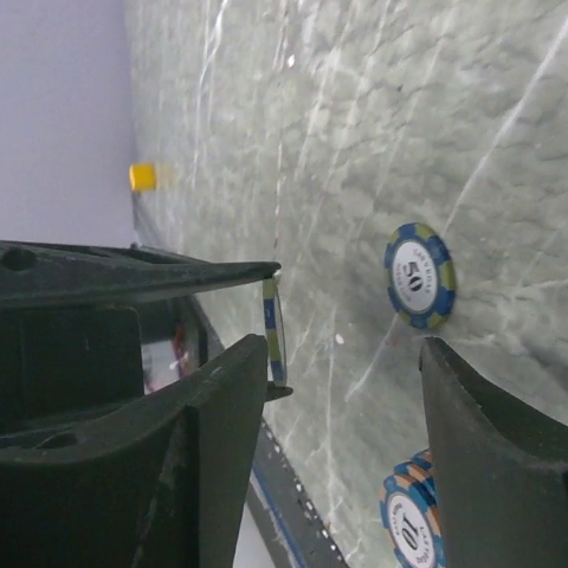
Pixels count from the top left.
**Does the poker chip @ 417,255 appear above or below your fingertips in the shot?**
Above.

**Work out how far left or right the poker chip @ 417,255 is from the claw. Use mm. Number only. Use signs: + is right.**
26

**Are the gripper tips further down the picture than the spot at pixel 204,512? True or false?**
False.

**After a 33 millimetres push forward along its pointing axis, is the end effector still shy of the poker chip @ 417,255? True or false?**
True.

